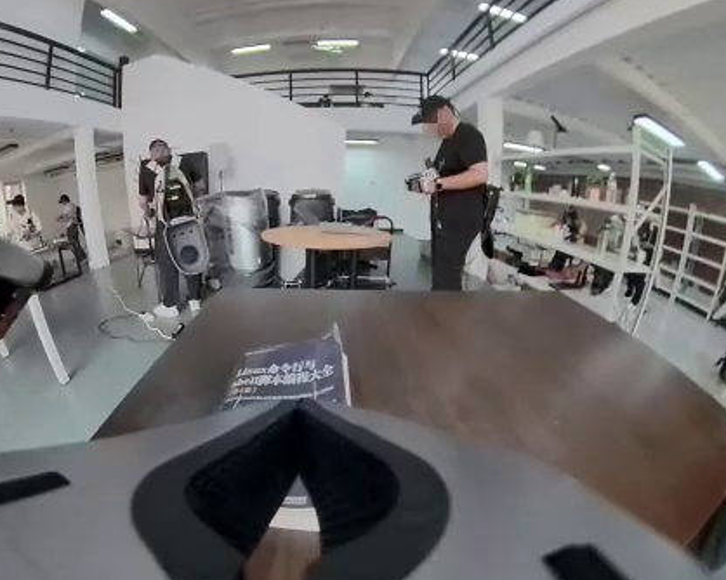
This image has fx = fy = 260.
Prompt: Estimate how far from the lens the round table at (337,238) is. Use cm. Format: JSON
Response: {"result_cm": 173.7}

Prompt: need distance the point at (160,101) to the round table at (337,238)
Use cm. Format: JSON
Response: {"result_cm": 422.2}

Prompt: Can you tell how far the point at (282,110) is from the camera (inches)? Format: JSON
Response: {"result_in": 126.2}

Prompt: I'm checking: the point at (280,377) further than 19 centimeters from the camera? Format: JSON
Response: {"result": true}

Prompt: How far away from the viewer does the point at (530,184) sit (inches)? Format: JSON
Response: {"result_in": 101.0}

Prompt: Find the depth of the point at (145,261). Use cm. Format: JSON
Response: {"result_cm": 321.6}

